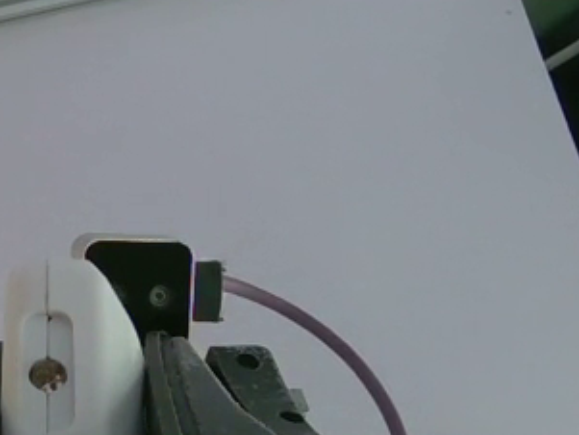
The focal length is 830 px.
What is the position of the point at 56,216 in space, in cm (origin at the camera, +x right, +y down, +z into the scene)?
(-24.8, -0.2, 86.2)

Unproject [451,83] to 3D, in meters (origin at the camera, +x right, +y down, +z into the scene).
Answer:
(0.169, -0.147, 0.988)

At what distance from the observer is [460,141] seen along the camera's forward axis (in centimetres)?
97.7

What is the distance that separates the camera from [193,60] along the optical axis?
0.93m

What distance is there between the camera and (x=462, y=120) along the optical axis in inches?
38.68

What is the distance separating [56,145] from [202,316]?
61.4 cm

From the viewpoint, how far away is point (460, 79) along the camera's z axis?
3.251 feet

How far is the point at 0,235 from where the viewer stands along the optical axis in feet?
2.77

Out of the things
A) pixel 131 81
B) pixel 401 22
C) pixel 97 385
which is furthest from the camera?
pixel 401 22

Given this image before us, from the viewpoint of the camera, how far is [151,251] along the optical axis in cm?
29.8

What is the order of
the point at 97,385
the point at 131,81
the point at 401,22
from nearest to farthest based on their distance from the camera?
1. the point at 97,385
2. the point at 131,81
3. the point at 401,22

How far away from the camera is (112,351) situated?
11.4 cm

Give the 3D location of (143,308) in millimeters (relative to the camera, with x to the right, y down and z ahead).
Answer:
(-53, 33, 298)

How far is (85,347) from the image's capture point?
0.363 ft

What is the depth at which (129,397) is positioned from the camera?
0.11 metres

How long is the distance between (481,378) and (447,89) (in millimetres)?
315

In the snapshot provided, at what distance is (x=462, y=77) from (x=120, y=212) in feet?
1.34

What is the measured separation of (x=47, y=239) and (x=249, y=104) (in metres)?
0.27

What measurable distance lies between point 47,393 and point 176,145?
0.81m

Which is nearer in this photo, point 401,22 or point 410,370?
point 410,370

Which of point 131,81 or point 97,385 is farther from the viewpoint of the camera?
point 131,81

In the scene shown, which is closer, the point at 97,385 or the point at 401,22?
the point at 97,385

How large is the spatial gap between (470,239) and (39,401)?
2.896ft
